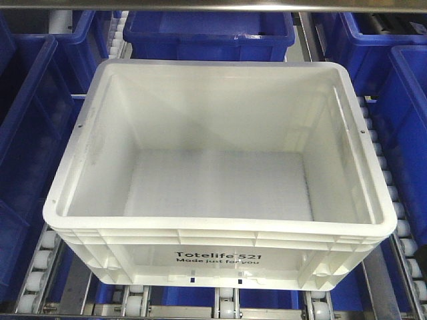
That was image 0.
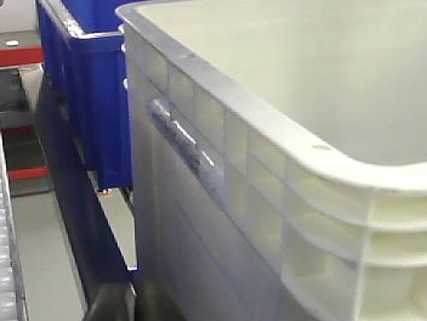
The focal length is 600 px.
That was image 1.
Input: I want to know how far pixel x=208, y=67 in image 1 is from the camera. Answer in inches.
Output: 11.0 in
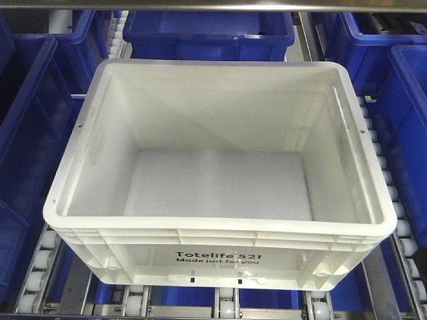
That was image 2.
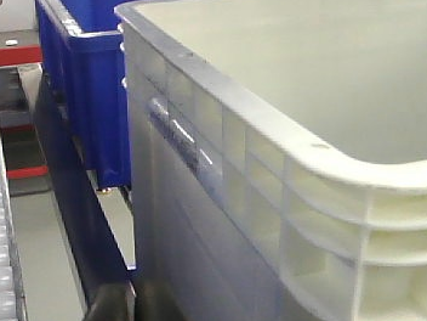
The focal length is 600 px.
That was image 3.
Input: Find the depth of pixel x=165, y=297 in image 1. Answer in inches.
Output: 4.2 in
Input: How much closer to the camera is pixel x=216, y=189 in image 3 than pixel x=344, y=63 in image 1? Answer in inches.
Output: 8.5 in
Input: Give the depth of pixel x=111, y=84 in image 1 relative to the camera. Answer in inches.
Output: 24.1 in
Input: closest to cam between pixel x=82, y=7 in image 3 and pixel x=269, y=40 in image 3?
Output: Pixel x=269, y=40 in image 3
